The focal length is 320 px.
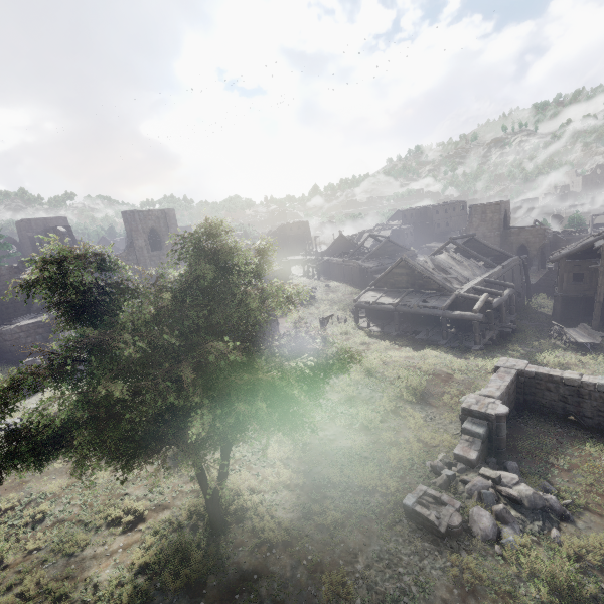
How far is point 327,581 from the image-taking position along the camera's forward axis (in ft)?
28.7

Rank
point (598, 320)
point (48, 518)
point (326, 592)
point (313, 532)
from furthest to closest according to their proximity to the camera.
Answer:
1. point (598, 320)
2. point (48, 518)
3. point (313, 532)
4. point (326, 592)

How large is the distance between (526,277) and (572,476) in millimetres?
30272

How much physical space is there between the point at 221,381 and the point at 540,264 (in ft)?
205

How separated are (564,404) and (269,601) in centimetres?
1568

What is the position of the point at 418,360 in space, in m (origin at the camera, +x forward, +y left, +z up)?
(22.54, -8.01, -4.05)

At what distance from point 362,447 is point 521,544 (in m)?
6.05

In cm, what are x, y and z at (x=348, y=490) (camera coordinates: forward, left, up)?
(1204, -172, -698)

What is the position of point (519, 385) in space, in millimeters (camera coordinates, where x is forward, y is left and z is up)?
(16826, -11127, -4235)

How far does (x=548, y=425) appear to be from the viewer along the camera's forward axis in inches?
614

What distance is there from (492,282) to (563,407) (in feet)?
49.3

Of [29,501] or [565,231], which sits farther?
[565,231]

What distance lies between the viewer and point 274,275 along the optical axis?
139 feet

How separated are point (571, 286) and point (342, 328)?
20.2 meters

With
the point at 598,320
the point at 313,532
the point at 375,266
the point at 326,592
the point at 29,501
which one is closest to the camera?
the point at 326,592

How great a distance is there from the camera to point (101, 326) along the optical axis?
696cm

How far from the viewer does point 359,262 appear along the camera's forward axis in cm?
4345

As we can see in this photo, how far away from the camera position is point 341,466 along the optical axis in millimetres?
13406

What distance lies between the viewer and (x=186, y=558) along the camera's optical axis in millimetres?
9639

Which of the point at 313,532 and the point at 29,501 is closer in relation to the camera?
the point at 313,532

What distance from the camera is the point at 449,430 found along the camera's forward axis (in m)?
15.7

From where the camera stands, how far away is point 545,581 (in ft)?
27.9

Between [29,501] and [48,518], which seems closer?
[48,518]
